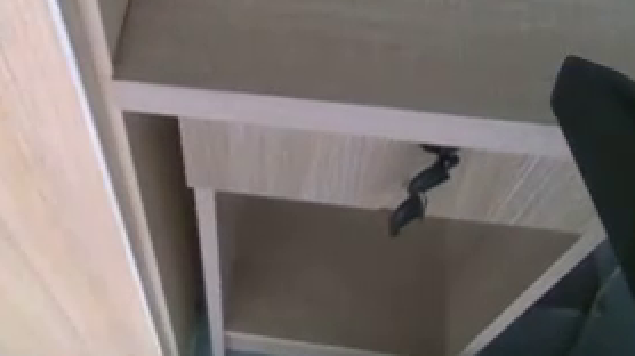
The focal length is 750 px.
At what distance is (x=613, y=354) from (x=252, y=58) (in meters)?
0.823

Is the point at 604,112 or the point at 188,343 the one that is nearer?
the point at 604,112

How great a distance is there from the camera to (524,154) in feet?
1.257

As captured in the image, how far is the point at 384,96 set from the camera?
1.196ft

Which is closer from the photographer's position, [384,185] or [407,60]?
[407,60]

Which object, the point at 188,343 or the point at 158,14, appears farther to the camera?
the point at 188,343

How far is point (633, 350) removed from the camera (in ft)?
3.395

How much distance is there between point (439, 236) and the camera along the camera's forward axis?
0.962m

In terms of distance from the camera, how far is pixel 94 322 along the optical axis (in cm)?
68.3

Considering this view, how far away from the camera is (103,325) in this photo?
2.259ft

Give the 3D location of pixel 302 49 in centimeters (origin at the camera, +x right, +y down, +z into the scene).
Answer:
(-0.9, -6.5, 37.2)

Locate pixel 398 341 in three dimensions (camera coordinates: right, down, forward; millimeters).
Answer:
(88, 187, 895)

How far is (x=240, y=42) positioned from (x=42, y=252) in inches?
10.22

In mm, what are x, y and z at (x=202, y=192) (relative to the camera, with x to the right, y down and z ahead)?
(-85, 11, 530)

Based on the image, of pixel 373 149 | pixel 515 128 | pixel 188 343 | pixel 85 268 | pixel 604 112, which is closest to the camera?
pixel 604 112

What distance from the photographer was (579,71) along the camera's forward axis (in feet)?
0.421

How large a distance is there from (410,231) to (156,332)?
0.375m

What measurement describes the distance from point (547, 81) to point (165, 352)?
54.1 centimetres

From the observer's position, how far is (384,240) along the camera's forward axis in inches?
37.07

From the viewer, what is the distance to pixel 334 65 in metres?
0.370

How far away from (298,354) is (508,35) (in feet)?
2.111

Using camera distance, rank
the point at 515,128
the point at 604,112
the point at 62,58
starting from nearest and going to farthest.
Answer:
the point at 604,112 < the point at 62,58 < the point at 515,128

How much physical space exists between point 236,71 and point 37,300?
38.0 cm
